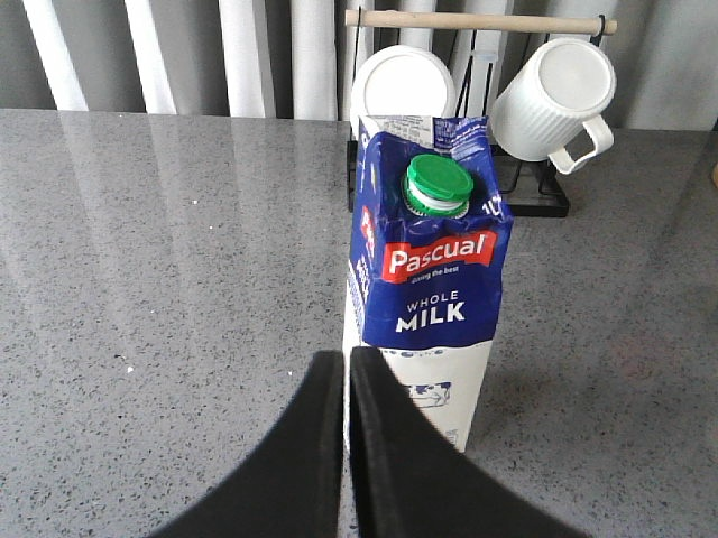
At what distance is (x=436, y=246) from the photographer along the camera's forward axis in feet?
0.81

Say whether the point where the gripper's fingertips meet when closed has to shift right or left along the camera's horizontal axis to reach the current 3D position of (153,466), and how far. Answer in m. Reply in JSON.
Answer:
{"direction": "left", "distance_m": 0.125}

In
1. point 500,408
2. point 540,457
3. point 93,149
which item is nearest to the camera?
point 540,457

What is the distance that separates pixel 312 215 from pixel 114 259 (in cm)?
18.4

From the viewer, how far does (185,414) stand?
36.9cm

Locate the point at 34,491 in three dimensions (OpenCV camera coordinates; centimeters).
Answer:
(-18.9, 14.3, 32.5)

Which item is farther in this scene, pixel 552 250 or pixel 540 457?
pixel 552 250

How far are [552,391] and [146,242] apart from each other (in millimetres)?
367

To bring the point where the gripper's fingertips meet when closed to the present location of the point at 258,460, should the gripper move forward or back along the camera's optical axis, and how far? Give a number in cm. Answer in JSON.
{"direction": "back", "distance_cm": 4.3}

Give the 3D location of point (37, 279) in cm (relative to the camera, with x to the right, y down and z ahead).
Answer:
(-26.7, 2.8, 46.4)

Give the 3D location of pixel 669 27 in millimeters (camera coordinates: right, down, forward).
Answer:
(371, -262, 667)

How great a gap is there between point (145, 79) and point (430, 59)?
16.16 inches

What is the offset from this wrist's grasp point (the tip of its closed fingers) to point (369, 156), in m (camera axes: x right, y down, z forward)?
(0.006, -0.076, 0.146)

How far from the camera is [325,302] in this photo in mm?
457

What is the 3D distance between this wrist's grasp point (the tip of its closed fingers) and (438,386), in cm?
18.9

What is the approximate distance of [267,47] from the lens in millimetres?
683

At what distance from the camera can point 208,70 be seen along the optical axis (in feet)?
2.33

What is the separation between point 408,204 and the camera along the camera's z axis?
24.6cm

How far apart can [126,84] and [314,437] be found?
0.75 meters

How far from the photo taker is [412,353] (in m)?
0.27

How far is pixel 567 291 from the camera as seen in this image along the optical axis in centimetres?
47.9

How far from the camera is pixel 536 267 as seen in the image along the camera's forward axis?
1.649ft

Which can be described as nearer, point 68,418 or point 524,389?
point 68,418

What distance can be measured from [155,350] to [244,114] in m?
0.40

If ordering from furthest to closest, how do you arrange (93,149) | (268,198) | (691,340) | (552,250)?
1. (93,149)
2. (268,198)
3. (552,250)
4. (691,340)

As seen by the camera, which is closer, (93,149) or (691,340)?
(691,340)

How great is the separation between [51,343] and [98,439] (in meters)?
0.10
